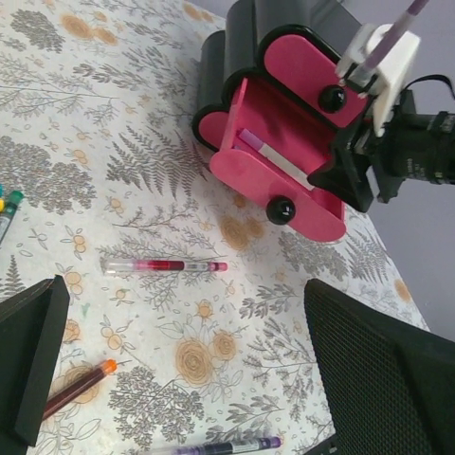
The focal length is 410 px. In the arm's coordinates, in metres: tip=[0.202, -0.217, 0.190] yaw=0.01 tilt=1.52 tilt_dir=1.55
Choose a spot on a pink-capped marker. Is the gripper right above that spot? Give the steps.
Pink-capped marker: at (116, 265)
Where the gripper would land: (26, 391)
Offset right in the image ≈ 0.047 m
Offset up in the image ≈ 0.109 m
Image right, in the arm's axes = (cos(yaw), sin(yaw)) = (cos(0.01), sin(0.01)) = (1.000, 0.010)
Image up, in the arm's axes = (-sin(yaw), cos(yaw)) = (-0.010, 1.000)
Move = offset right × image right + offset up × image up = 0.047 × (1.000, 0.010) + 0.109 × (-0.010, 1.000) = (0.046, 0.109) m
Goal = tip + move = (0.202, -0.217) + (0.046, 0.109) = (0.248, -0.108) m
Distance to move = √(0.046² + 0.109²) = 0.118 m
Lined up (within 0.02 m)? 0.118 ≥ 0.02, so no
